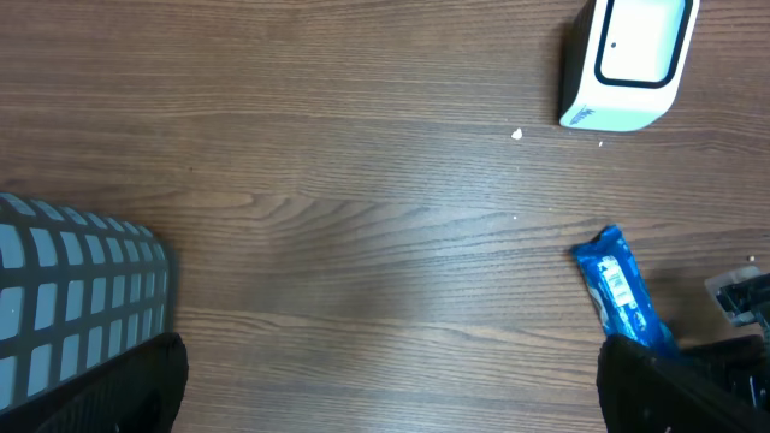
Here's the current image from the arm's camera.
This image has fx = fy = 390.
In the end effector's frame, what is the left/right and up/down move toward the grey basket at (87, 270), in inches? In the gripper frame, pointing the fingers straight at the grey basket at (87, 270) calls for a shift of 7.8 in to the left and 2.8 in down.
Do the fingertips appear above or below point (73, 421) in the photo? In the photo, the fingertips are above point (73, 421).
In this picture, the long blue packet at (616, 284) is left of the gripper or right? I'm going with right.
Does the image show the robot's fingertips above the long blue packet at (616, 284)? No.
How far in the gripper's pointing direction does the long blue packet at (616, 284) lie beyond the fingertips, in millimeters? The long blue packet at (616, 284): 239 mm.
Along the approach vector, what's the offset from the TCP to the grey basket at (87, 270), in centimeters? 14.3 cm ahead.
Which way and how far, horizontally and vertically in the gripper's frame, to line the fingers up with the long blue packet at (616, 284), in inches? Move 8.8 in to the right and 5.9 in down.
